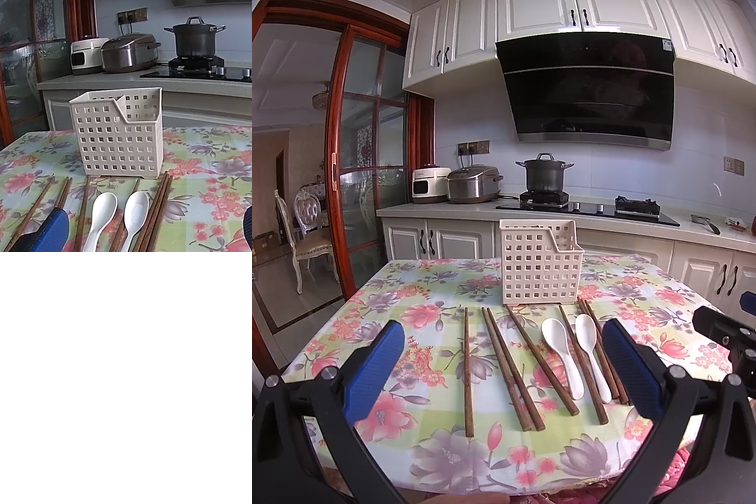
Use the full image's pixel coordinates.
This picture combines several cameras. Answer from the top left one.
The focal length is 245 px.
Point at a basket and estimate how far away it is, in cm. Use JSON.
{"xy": [120, 134], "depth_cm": 40.4}
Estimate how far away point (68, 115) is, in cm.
133.5
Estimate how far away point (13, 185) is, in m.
0.431
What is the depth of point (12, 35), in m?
1.284
